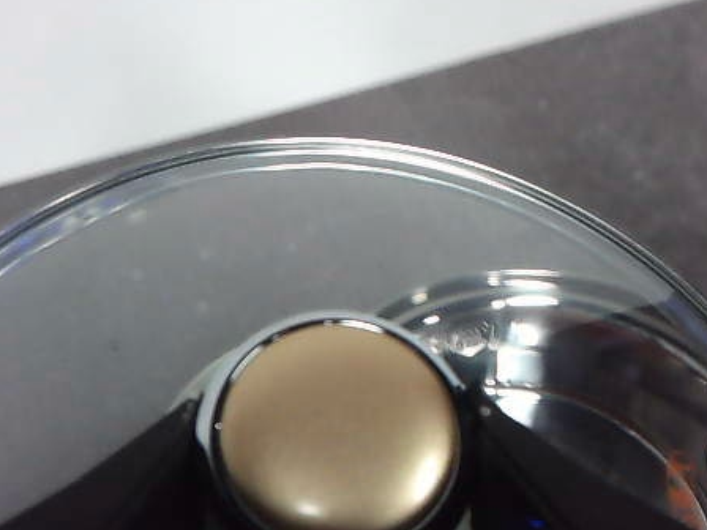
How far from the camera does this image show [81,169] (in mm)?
774

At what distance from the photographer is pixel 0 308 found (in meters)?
0.175

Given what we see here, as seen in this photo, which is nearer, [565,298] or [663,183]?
[565,298]

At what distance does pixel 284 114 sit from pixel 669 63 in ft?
1.543

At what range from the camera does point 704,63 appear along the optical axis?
0.875 m

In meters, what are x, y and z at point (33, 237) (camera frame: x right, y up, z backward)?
(-0.082, 0.007, -0.182)

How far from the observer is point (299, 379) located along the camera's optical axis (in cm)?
10.8

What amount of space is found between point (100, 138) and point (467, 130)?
15.90 inches

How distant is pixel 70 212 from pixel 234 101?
2.100 ft

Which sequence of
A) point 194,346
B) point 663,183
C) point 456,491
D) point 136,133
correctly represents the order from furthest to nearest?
point 136,133, point 663,183, point 194,346, point 456,491

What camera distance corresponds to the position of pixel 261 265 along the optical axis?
188mm

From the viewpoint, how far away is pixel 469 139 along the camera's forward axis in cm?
79.8

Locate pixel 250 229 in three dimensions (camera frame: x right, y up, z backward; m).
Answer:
(-0.028, 0.009, -0.190)

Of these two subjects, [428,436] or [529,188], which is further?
[529,188]

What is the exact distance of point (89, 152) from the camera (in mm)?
767

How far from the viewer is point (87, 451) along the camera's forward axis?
0.555 ft
